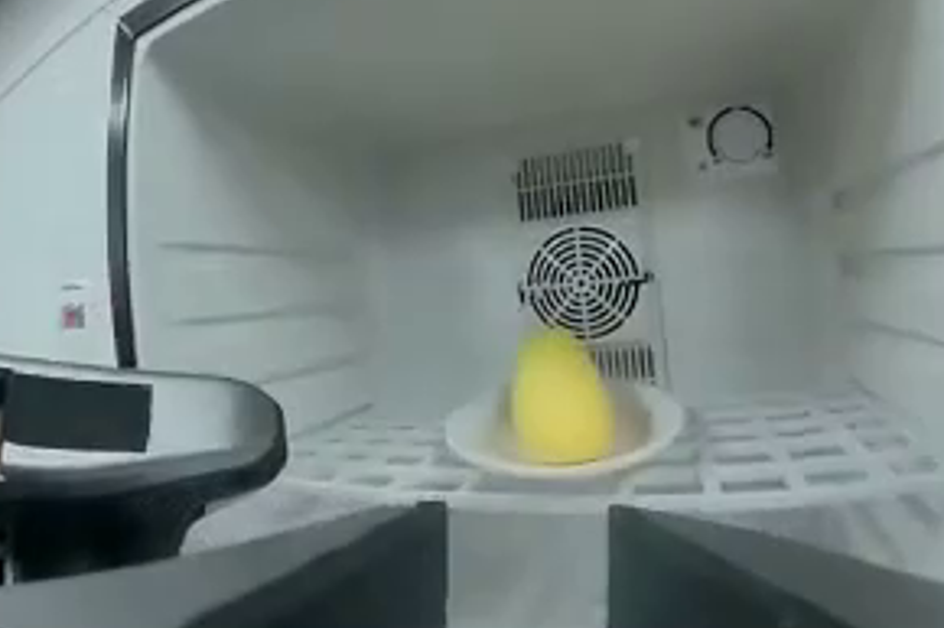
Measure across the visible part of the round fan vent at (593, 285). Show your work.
Physical size ≈ 8.2 cm
Endpoints: (534, 253), (634, 308)
Size in pixels = √((634 - 534)² + (308 - 253)²) = 114 px
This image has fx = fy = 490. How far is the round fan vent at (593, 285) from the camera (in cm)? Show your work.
Depth = focal length × physical size / size in pixels = 490 × 8.2 / 114 = 35.2 cm
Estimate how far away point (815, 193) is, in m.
0.301
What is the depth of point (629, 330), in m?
0.342
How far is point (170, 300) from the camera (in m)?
0.219
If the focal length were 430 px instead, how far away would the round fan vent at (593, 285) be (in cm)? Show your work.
Depth = focal length × physical size / size in pixels = 430 × 8.2 / 114 = 30.9 cm
